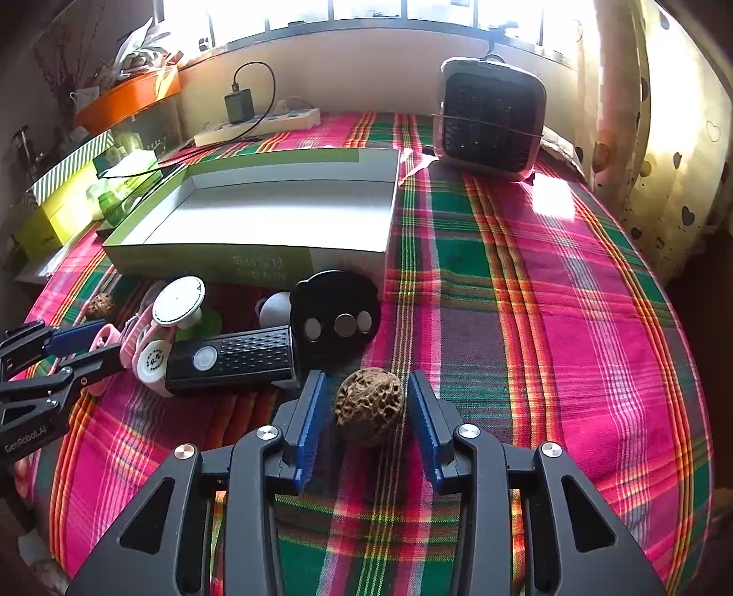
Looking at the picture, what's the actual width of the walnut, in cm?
2.7 centimetres.
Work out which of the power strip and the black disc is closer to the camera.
The black disc.
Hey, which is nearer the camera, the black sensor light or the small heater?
The black sensor light.
